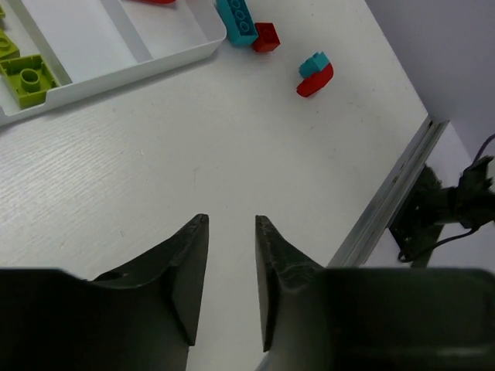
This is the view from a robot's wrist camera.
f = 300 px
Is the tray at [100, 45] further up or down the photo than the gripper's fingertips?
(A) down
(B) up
B
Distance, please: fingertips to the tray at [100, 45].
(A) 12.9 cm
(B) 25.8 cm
B
